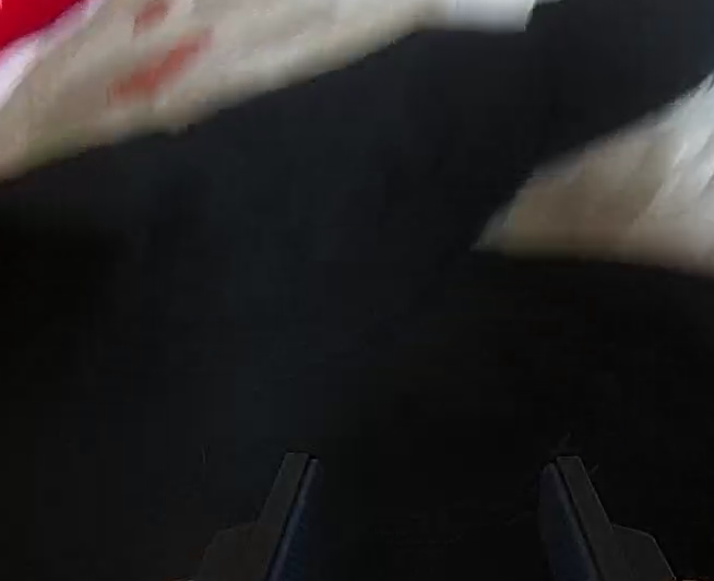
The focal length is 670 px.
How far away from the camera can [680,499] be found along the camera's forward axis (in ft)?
0.43

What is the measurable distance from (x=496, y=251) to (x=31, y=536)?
182mm

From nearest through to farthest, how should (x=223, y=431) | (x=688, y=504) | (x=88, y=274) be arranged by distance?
(x=688, y=504) < (x=223, y=431) < (x=88, y=274)

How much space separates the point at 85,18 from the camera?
690mm

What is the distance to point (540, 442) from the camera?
154 mm

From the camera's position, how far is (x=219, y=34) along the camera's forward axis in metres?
0.46

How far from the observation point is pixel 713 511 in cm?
12.6

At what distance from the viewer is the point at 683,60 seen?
214mm

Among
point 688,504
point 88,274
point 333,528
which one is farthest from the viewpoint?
point 88,274

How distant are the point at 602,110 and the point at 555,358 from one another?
3.97 inches

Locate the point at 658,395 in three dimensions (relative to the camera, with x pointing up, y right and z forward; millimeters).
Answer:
(-25, 72, 149)

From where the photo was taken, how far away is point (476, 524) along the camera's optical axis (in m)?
0.15

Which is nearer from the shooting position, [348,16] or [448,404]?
[448,404]

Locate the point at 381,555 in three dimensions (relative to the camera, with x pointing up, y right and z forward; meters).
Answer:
(-0.062, 0.005, 0.151)

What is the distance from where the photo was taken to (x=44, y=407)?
0.23m

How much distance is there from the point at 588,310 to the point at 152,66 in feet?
1.35

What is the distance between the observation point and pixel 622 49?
0.716 feet

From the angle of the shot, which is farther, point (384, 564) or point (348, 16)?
point (348, 16)

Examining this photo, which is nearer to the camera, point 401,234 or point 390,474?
point 390,474

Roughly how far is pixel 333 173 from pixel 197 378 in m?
0.08

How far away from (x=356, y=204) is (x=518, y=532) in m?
0.12

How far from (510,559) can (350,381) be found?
69mm

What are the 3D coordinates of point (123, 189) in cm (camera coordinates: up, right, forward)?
(4.2, -9.8, 26.8)
